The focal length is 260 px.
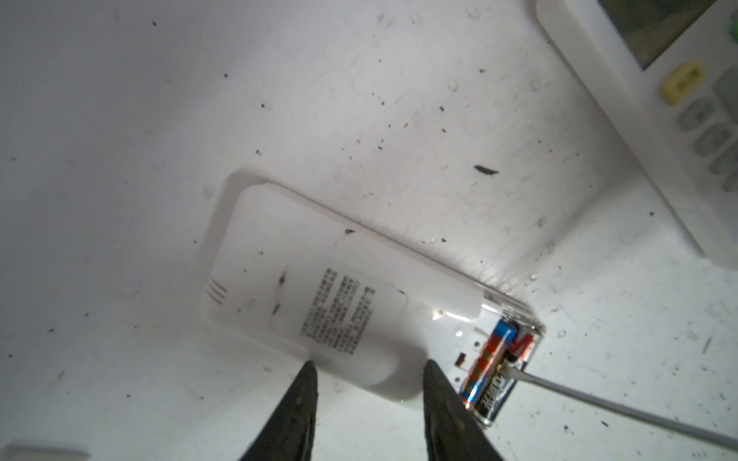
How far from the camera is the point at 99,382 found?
0.374ft

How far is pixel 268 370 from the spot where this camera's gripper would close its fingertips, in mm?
49

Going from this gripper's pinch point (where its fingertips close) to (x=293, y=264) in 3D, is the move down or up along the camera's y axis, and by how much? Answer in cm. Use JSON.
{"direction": "up", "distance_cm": 3.8}

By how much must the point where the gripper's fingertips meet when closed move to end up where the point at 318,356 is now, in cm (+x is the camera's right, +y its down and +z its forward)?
(-1.7, -0.5, 0.2)

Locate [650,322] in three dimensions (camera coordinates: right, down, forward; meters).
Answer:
(0.123, 0.040, 0.112)

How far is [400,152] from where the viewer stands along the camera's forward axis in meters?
0.100

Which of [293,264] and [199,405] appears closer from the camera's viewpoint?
[293,264]

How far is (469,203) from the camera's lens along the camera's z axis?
0.339 ft

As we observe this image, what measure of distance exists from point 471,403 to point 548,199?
0.082m

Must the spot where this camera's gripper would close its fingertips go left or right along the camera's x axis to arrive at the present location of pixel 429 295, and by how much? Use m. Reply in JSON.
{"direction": "right", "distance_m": 0.023}

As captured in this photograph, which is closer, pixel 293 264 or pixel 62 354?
pixel 293 264

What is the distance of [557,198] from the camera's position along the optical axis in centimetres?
10.3

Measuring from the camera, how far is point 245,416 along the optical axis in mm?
118

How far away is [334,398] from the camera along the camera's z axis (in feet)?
0.384

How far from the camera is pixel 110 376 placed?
0.113m

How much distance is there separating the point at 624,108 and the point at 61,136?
0.204 m

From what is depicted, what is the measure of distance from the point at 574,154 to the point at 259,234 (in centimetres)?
12.2

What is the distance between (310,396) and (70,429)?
125 mm

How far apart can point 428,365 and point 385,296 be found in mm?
26

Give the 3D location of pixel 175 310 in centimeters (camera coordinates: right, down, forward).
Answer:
(-8.1, 3.4, 11.0)

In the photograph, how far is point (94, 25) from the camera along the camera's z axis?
0.093m

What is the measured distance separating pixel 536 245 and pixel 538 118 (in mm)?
46

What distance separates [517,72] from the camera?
9.6cm

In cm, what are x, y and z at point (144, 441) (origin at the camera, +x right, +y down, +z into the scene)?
(-10.2, 9.3, 11.9)
